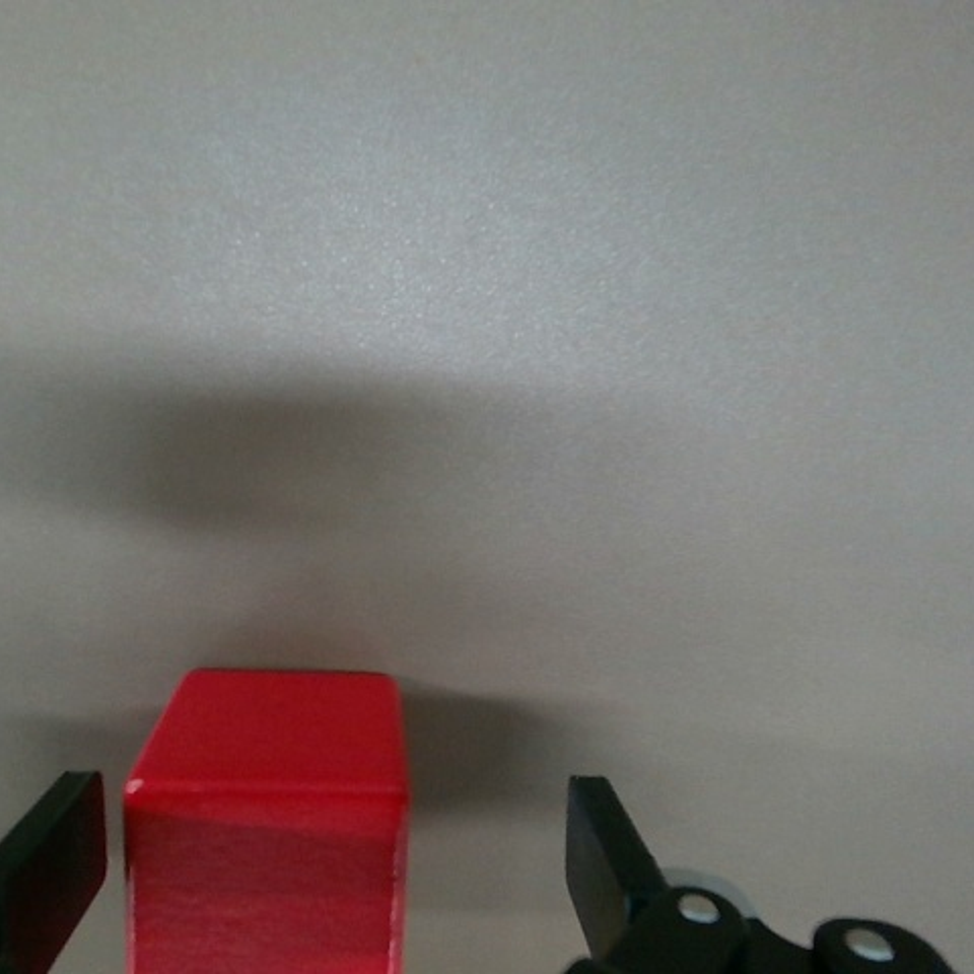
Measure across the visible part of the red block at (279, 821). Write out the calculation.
True span ≈ 4.8 cm
Endpoints: (126, 821), (406, 821)
Apparent span = 406 − 126 = 280 px
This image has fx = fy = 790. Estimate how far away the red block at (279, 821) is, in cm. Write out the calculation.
Distance = focal length × true span / apparent span = 790 × 4.8 / 280 = 13.5 cm
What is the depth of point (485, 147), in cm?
16.1
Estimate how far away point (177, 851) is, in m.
0.135
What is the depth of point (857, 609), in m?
0.184
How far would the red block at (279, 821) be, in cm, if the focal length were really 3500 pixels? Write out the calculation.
Distance = focal length × true span / apparent span = 3500 × 4.8 / 280 = 60.0 cm
